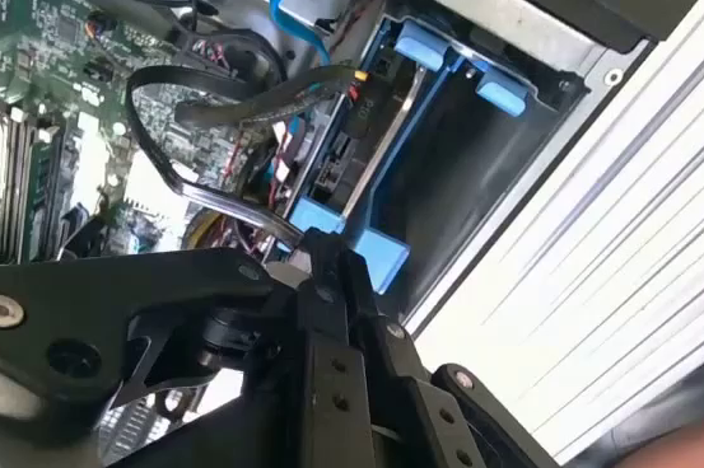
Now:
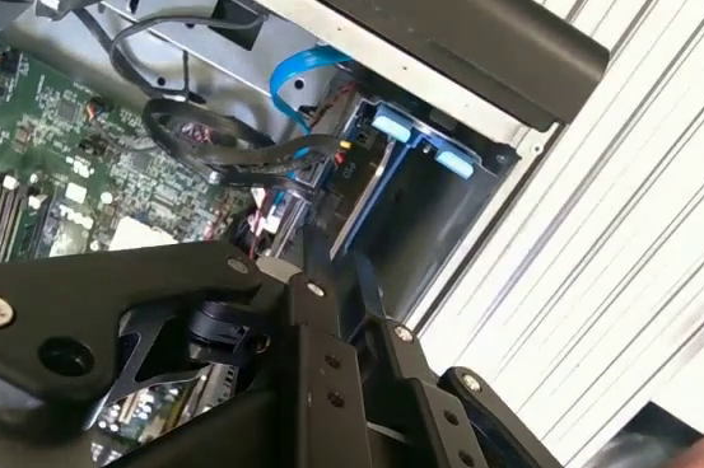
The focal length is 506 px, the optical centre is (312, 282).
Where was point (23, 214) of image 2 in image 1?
[34, 149]
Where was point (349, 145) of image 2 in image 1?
[365, 77]
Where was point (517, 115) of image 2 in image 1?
[589, 31]
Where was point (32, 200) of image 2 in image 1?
[42, 133]
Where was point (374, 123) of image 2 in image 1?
[398, 47]
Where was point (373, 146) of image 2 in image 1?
[398, 75]
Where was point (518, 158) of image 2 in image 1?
[587, 91]
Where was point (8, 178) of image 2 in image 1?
[15, 110]
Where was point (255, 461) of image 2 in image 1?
on the gripper
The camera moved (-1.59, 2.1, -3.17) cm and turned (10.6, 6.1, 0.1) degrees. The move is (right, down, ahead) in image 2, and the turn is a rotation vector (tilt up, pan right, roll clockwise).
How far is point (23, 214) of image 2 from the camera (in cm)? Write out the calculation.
Match in image 1: (34, 149)
Lens distortion: small
With the camera's turn undone = (34, 149) rotated by (-10.6, -6.1, -0.1) degrees = (-31, 241)
Parallax in x = -31 - 23 = -54 px
Pixels from centre = -31 - 312 = -343 px
Depth = (focal length * move right - pixels from centre * move ahead) / parallax = (506 * (-1.59) - (-343) * (-3.17)) / (-54) = (-804.54 - 1087.31) / (-54) = -1891.85 / (-54) = 35.0 cm
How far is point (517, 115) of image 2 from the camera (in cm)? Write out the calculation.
Match in image 1: (589, 31)
Lens distortion: small
With the camera's turn undone = (589, 31) rotated by (-10.6, -6.1, -0.1) degrees = (507, 147)
Parallax in y = 147 - 115 = 32 px
Pixels from centre = 147 - 282 = -135 px
Depth = (focal length * move down - pixels from centre * move ahead) / parallax = (506 * 2.1 - (-135) * (-3.17)) / 32 = (1062.6 - 427.95) / 32 = 634.65 / 32 = 19.8 cm
